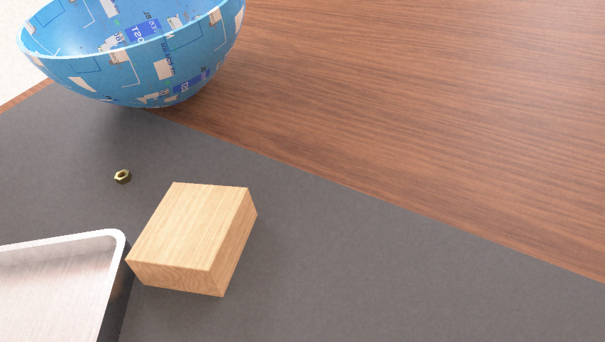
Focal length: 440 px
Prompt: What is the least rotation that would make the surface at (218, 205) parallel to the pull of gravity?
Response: Around 90°.

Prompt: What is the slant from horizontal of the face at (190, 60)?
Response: Around 65°.

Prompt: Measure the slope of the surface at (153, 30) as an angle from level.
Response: Around 48°.

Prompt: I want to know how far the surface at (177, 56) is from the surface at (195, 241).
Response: Around 13.6 cm.

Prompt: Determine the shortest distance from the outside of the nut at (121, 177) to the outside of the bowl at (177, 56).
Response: Around 5.2 cm.

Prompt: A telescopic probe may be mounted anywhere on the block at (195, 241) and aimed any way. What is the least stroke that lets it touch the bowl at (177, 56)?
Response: Around 8.3 cm.

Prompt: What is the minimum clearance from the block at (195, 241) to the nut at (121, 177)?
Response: Around 5.8 cm.

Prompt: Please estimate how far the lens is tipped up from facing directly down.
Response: Around 47°.

